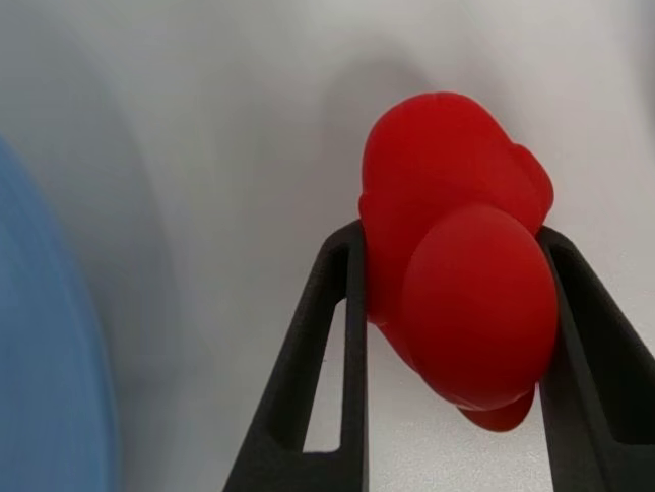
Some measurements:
How far away from the viewer does the duck located at 466,266 sit in centimetres? Digits only.
8.9
Identify the one closer to the camera: pixel 601,325 or pixel 99,55.
pixel 601,325
What's the range from the camera to pixel 305,132 in centimetres? Digits only.
15.4
How far apart, point to point, are the duck located at 466,266 and pixel 601,325 in centimetres? Digits only.
2.3
How far is it from pixel 643,314 over to pixel 99,55 in centimetres? Digits only.
14.0
How far would I have to move to get from pixel 305,132 to pixel 76,366 in a straight line in centimetres? Digits only.
7.2
Where along the depth axis is pixel 643,314, counting from the camera in centimetres? Digits only.
14.3
